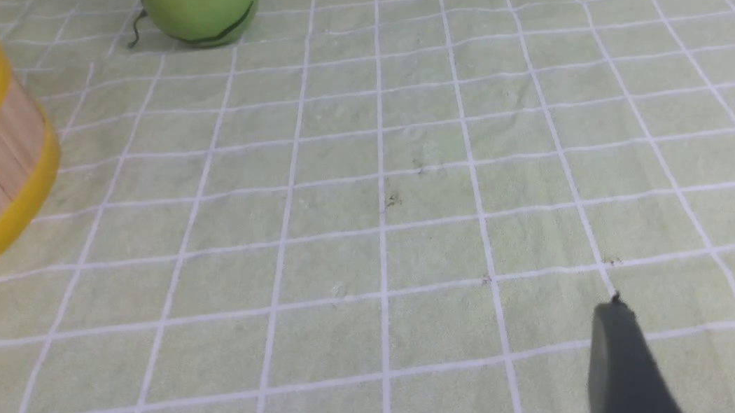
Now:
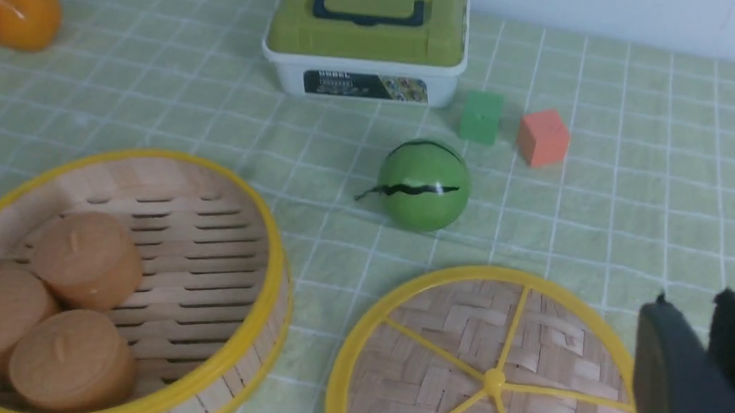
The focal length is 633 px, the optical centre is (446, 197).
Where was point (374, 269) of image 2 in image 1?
[164, 93]
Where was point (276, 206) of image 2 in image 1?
[30, 80]
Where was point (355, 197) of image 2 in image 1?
[128, 45]
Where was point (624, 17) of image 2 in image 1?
out of view
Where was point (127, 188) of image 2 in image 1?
out of view
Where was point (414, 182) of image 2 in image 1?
out of view
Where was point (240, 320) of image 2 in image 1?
out of view
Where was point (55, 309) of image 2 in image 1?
out of view
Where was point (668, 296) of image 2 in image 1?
[518, 18]
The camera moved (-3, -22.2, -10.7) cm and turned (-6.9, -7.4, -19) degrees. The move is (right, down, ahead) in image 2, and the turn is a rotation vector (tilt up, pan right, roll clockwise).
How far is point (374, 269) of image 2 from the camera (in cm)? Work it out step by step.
In image 1: (164, 93)
Lens distortion: small
Corrected for the turn = (164, 93) rotated by (6.9, 7.4, 19) degrees = (308, -53)
Disparity in y = -53 - 269 = -322 px
Pixels from centre = -53 - 197 = -250 px
Depth = (focal length * move down - pixels from centre * move ahead) / disparity = (633 * (-22.2) - (-250) * (-10.7)) / (-322) = (-14052.6 - 2675) / (-322) = -16727.6 / (-322) = 51.9 cm
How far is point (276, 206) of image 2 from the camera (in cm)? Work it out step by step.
In image 1: (30, 80)
Lens distortion: small
Corrected for the turn = (30, 80) rotated by (6.9, 7.4, 19) degrees = (193, -103)
Disparity in y = -103 - 206 = -309 px
Pixels from centre = -103 - 197 = -300 px
Depth = (focal length * move down - pixels from centre * move ahead) / disparity = (633 * (-22.2) - (-300) * (-10.7)) / (-309) = (-14052.6 - 3210) / (-309) = -17262.6 / (-309) = 55.9 cm
